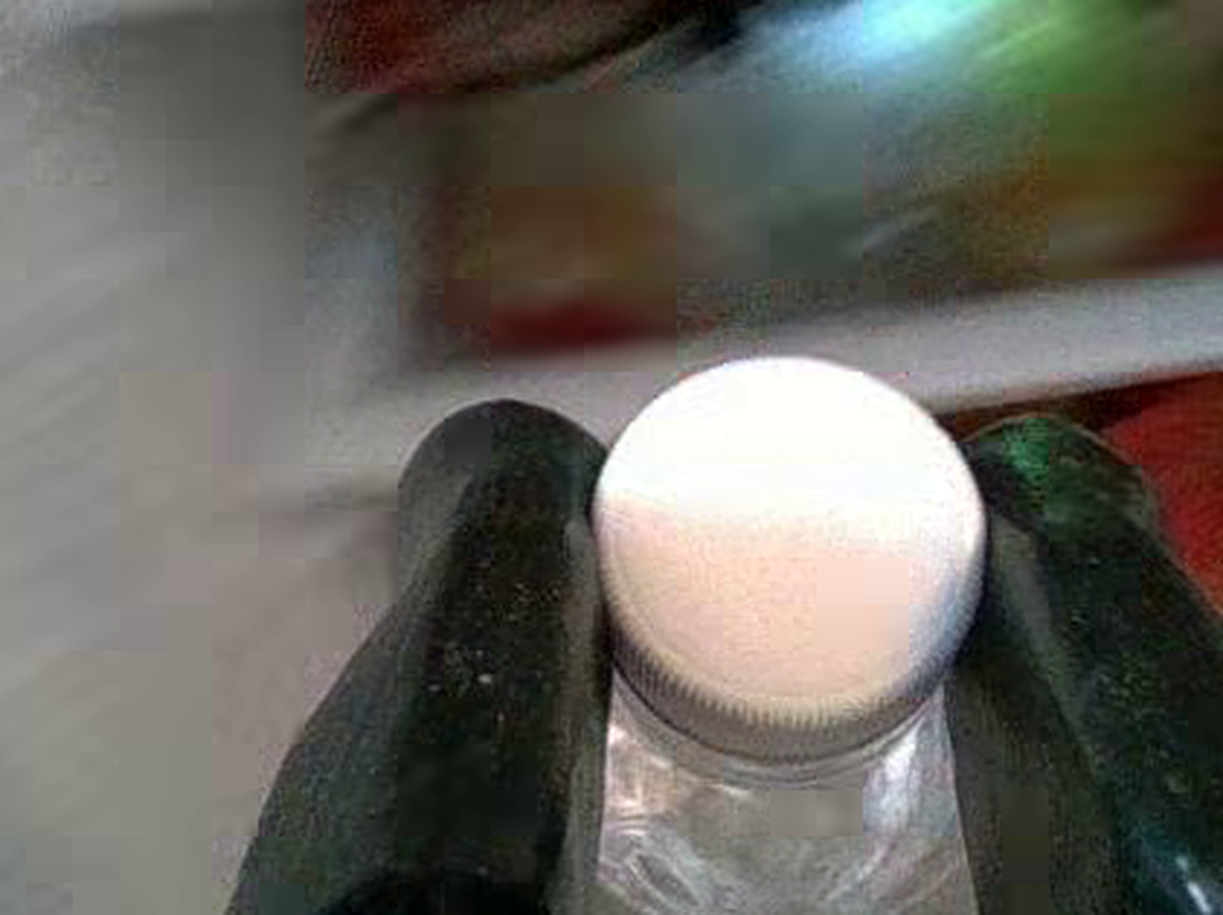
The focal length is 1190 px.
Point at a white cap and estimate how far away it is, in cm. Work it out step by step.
Position in the image: (788, 521)
Edges: (790, 358), (790, 759)
Size in the image = 759 - 358 = 401 px
Physical size ≈ 2.9 cm
Depth = focal length * physical size / size in the image = 1190 * 2.9 / 401 = 8.6 cm
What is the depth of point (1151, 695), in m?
0.064
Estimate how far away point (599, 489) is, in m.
0.086
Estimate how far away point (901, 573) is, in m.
0.082
